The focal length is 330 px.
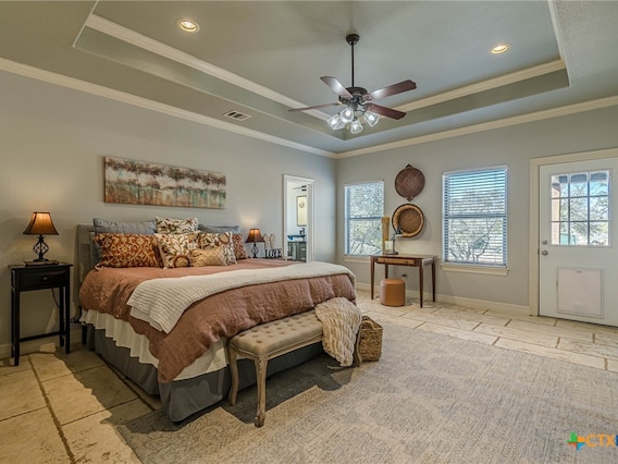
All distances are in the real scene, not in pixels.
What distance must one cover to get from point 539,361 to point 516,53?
3.01 meters

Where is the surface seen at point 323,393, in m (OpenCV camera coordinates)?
(0.11, 1.17, 2.35)

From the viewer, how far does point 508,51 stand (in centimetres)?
328

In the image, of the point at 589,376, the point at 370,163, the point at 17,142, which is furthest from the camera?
the point at 370,163

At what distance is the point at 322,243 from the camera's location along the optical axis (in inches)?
251

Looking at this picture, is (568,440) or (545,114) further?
(545,114)

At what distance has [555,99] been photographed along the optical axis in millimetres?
3815

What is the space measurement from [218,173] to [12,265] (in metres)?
2.44

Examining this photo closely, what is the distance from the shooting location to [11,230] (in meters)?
3.06

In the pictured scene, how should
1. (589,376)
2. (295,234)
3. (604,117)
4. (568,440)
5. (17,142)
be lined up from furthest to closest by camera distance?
(295,234) → (604,117) → (17,142) → (589,376) → (568,440)

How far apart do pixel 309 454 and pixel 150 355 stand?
3.94 feet

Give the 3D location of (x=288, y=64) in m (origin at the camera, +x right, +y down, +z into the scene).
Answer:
(-0.22, -1.83, 3.56)

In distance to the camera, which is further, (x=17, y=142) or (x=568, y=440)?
(x=17, y=142)

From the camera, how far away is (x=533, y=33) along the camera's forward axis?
2.95 metres

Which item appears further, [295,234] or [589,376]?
[295,234]

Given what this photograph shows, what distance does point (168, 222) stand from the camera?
3757 mm

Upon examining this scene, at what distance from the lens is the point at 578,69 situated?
121 inches

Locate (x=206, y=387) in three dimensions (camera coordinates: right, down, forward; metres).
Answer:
(-0.67, 1.01, 2.12)

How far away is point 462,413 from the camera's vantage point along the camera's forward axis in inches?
82.2

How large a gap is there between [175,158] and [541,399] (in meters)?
4.40

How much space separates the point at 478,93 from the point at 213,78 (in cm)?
323

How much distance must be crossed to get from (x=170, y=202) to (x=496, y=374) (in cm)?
392

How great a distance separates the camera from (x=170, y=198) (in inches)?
162
